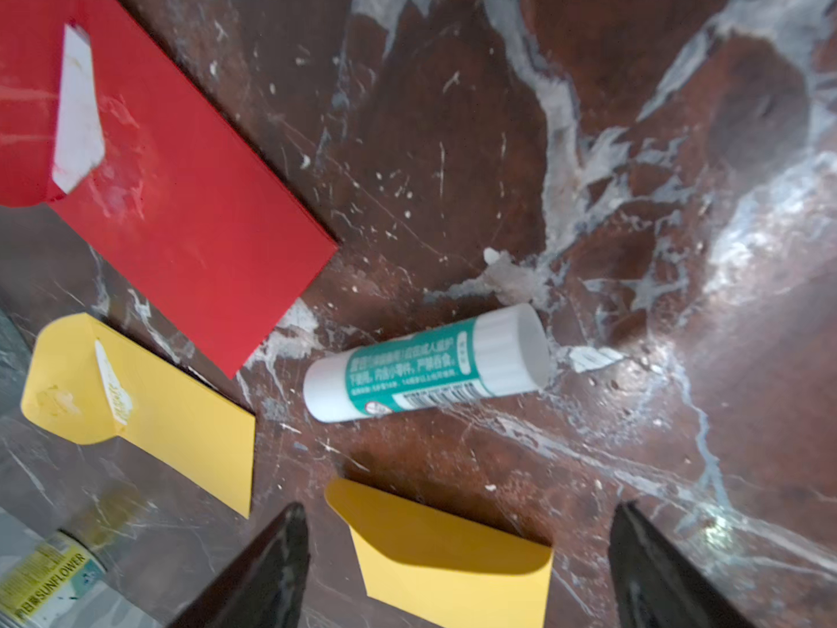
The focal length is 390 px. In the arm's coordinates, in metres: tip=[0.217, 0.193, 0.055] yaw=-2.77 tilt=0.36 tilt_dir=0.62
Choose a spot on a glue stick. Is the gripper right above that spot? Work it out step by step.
Glue stick: pixel (473, 359)
Spot straight below the gripper: (510, 375)
Gap right in the image: about -0.007 m
Gap up in the image: about 0.021 m
Image right, in the arm's axes = (cos(yaw), sin(yaw)) = (cos(-2.77), sin(-2.77)) = (-0.932, -0.363)
Image up, in the arm's axes = (-sin(yaw), cos(yaw)) = (0.363, -0.932)
Move = gap right * image right + gap up * image up = -0.007 * (-0.932, -0.363) + 0.021 * (0.363, -0.932) = (0.014, -0.017) m
New position = tip + move = (0.217, 0.193) + (0.014, -0.017) = (0.231, 0.176) m
Length of the move = sqrt(0.014^2 + (-0.017)^2) = 0.022 m
Lined up (within 0.02 m)? 0.022 >= 0.02, so no
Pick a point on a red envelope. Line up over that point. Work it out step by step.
Red envelope: pixel (185, 211)
Spot straight below the gripper: (510, 375)
Gap right in the image: about -0.128 m
Gap up in the image: about 0.040 m
Image right, in the arm's axes = (cos(yaw), sin(yaw)) = (cos(-2.77), sin(-2.77)) = (-0.932, -0.363)
Image up, in the arm's axes = (-sin(yaw), cos(yaw)) = (0.363, -0.932)
Move = gap right * image right + gap up * image up = -0.128 * (-0.932, -0.363) + 0.040 * (0.363, -0.932) = (0.134, 0.009) m
New position = tip + move = (0.217, 0.193) + (0.134, 0.009) = (0.351, 0.202) m
Length of the move = sqrt(0.134^2 + 0.009^2) = 0.134 m
Lined up already (within 0.02 m)? 0.134 >= 0.02, so no
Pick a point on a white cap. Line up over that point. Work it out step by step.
White cap: pixel (507, 338)
Spot straight below the gripper: (510, 375)
Gap right in the image: about 0.001 m
Gap up in the image: about 0.028 m
Image right, in the arm's axes = (cos(yaw), sin(yaw)) = (cos(-2.77), sin(-2.77)) = (-0.932, -0.363)
Image up, in the arm's axes = (-sin(yaw), cos(yaw)) = (0.363, -0.932)
Move = gap right * image right + gap up * image up = 0.001 * (-0.932, -0.363) + 0.028 * (0.363, -0.932) = (0.009, -0.026) m
New position = tip + move = (0.217, 0.193) + (0.009, -0.026) = (0.226, 0.167) m
Length of the move = sqrt(0.009^2 + (-0.026)^2) = 0.028 m
Lined up already (within 0.02 m)? 0.028 >= 0.02, so no
